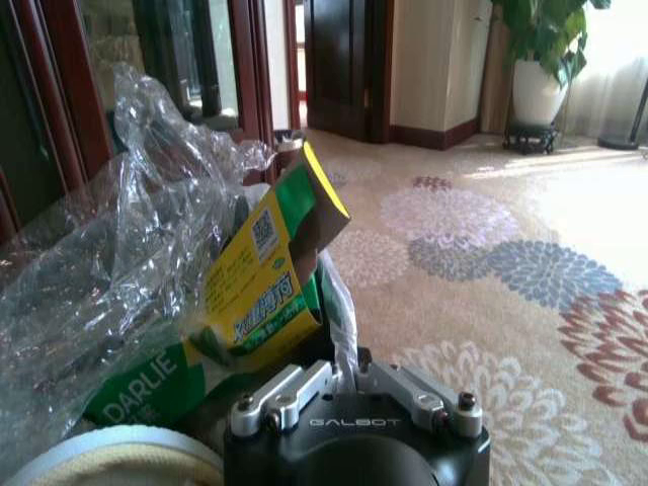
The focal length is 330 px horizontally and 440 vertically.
How much more distant than the spot at pixel (589, 375) is the spot at pixel (505, 56) (feet)? Number only. 5.4
How much more distant than the spot at pixel (175, 145) is the spot at pixel (508, 42) (feet)? Number only. 7.1
How much more distant than the spot at pixel (625, 331) is the spot at pixel (521, 147) (feet)? Number only. 4.3
How far into the scene is the spot at pixel (326, 148), counting from the camera (feet)? Number only. 7.7
Length of the straight line joining the spot at pixel (326, 148) and the spot at pixel (625, 331) (feet)? Number only. 6.0
Measure the straight-line distance from the spot at pixel (505, 56) to the spot at pixel (508, 42). Use feet. Number only. 0.2
